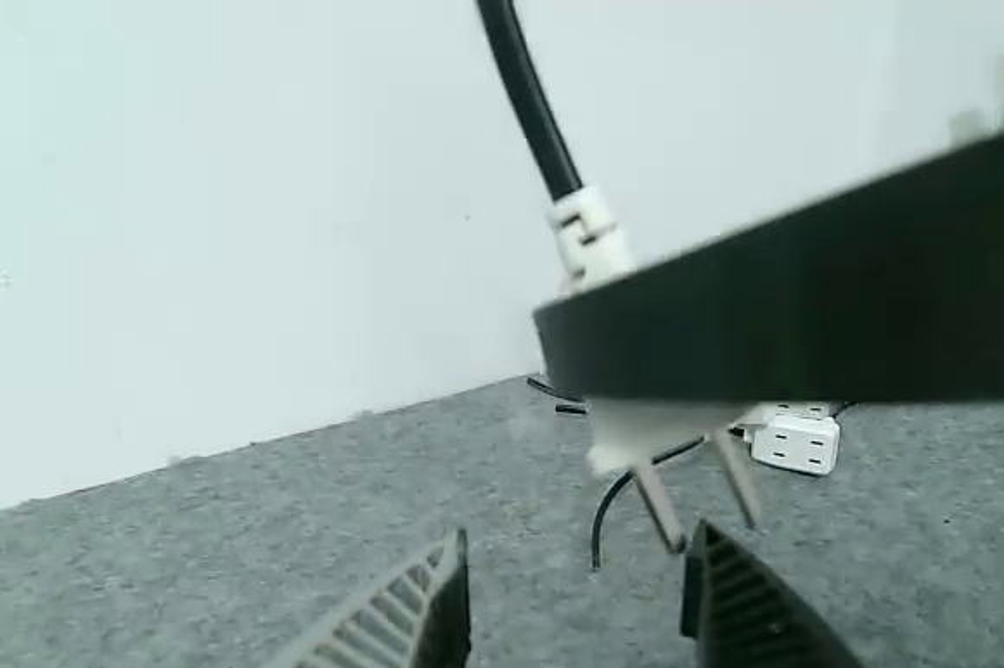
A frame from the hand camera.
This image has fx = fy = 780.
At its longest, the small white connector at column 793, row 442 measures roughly 51mm.
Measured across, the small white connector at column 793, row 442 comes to 33mm.
